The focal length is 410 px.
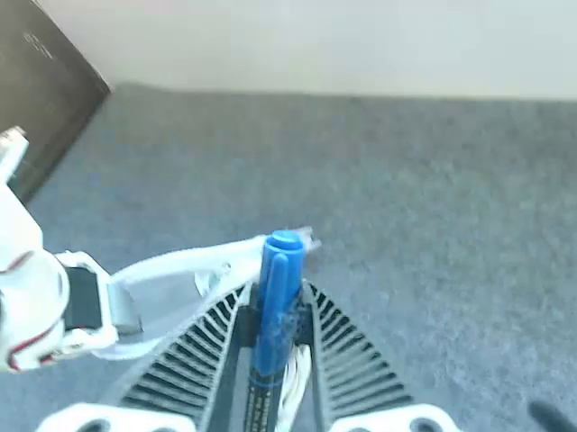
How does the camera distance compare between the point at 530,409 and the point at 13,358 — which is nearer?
the point at 13,358

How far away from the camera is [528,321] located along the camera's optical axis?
341 millimetres

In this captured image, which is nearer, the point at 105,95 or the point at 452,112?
the point at 452,112

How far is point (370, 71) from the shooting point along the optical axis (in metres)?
0.502

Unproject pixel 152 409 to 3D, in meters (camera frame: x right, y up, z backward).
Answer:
(-0.029, -0.038, -0.080)

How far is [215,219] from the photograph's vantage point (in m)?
0.506

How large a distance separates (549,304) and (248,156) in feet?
1.238

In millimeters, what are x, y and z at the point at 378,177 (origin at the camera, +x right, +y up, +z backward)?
(91, 44, -463)

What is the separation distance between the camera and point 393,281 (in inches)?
15.52

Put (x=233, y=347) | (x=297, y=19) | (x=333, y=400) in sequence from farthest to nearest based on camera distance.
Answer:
(x=297, y=19)
(x=233, y=347)
(x=333, y=400)

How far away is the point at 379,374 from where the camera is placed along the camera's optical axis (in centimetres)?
9.0

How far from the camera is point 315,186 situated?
48.4 centimetres

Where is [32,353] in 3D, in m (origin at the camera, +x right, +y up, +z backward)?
(-0.125, -0.064, -0.191)

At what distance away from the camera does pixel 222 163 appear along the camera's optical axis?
554mm

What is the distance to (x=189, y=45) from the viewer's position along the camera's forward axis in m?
0.581

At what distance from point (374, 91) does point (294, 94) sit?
118 millimetres

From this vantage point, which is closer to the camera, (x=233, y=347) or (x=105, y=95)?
(x=233, y=347)

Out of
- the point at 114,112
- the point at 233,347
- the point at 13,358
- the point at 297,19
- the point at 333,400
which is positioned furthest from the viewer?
the point at 114,112

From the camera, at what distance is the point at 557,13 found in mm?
369

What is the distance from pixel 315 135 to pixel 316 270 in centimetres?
19.1

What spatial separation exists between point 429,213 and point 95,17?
1.820ft

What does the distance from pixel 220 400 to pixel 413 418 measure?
0.040 m

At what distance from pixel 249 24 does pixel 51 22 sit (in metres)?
0.363
